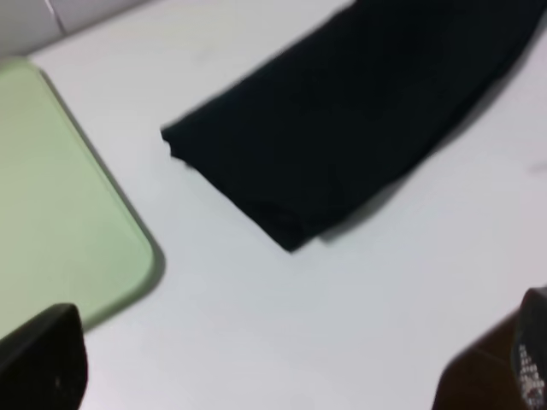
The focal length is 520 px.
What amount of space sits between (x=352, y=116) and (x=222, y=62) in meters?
0.180

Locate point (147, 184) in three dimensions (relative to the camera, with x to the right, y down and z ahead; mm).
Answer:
(-120, -17, 498)

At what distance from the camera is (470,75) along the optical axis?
52.0 centimetres

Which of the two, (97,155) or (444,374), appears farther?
(97,155)

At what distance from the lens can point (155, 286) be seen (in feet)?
1.424

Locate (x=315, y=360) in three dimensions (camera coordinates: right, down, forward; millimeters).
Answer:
(32, 117, 384)

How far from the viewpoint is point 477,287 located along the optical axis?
1.326ft

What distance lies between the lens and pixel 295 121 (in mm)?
497

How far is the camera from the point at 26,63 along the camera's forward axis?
2.050 ft

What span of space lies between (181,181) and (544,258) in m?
0.319

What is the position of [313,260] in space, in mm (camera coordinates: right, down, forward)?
(34, 49, 432)

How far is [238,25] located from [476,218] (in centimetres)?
36.3

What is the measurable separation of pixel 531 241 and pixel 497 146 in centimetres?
10.2

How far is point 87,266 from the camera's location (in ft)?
1.464

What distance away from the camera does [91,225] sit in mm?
471

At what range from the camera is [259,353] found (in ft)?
1.285

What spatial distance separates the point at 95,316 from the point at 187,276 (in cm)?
7.8

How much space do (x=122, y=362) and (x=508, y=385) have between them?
27.8 cm

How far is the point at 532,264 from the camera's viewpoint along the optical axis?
411mm

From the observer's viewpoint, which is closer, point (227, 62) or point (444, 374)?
point (444, 374)

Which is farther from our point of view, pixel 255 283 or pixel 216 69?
pixel 216 69
